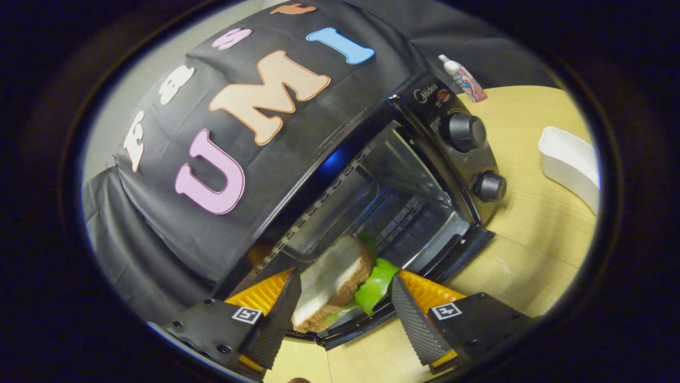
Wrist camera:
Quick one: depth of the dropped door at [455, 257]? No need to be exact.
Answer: 6 inches
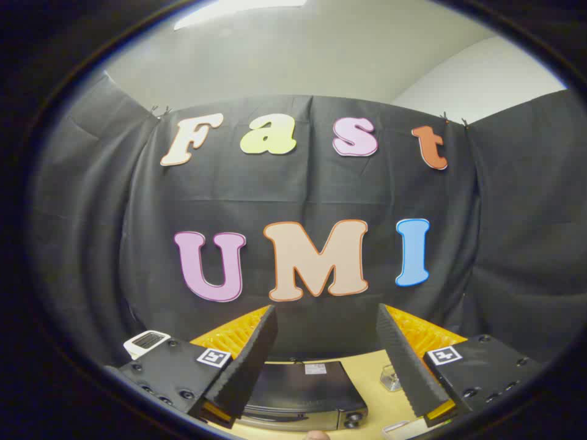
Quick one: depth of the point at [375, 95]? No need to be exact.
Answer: 80 inches
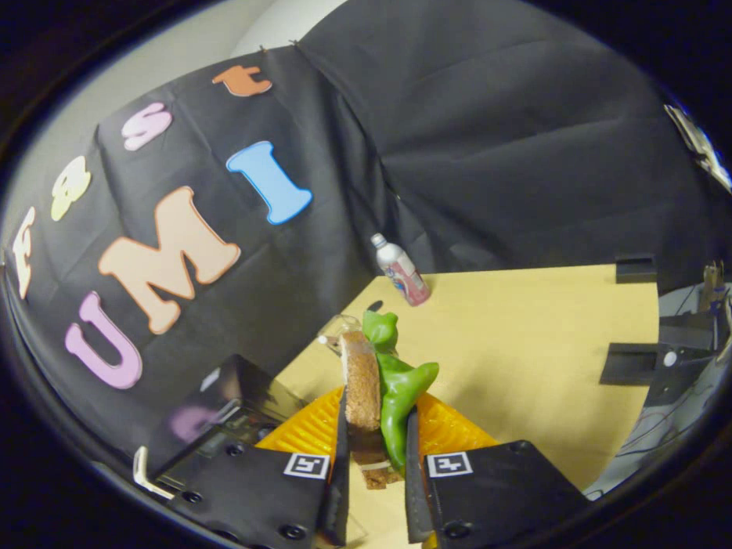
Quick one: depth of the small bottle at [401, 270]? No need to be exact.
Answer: 22 inches
